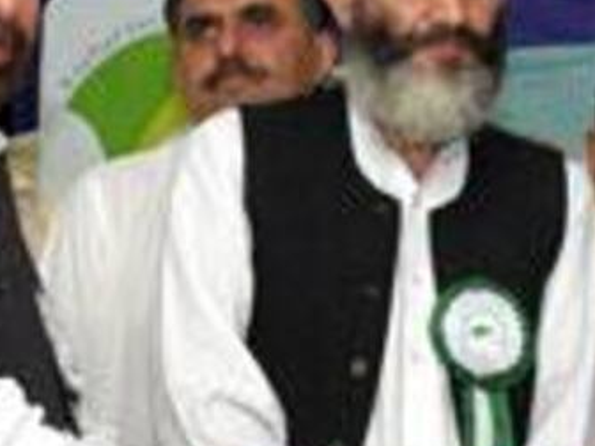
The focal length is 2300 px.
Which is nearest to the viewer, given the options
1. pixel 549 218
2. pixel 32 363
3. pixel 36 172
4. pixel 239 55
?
pixel 32 363

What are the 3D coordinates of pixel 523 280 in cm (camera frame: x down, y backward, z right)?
(8, -304, 30)

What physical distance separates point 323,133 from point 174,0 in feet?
3.66

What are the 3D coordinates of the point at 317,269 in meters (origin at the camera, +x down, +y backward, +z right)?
(0.06, -3.02, 0.03)

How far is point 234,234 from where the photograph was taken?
3.02 meters

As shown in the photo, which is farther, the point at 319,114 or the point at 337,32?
the point at 337,32

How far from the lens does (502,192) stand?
3128 millimetres

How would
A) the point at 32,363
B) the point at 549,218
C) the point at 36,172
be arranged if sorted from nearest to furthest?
the point at 32,363 → the point at 549,218 → the point at 36,172

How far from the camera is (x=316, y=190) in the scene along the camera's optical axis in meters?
3.08

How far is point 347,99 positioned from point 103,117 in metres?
1.79

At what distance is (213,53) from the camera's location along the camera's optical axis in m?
4.04

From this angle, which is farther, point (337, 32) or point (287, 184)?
point (337, 32)

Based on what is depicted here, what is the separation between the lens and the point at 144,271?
3.52 m

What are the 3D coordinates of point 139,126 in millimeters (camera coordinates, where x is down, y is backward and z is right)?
(-204, -4910, -335)

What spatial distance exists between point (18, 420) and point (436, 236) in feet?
2.61

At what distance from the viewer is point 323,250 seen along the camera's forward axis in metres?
3.04

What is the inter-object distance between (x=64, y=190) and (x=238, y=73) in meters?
0.99

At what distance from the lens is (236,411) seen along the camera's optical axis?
289 cm

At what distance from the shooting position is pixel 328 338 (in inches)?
117

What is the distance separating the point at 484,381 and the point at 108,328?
30.2 inches

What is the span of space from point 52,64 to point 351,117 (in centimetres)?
186

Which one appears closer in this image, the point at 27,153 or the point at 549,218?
the point at 549,218

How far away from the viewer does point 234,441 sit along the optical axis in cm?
287
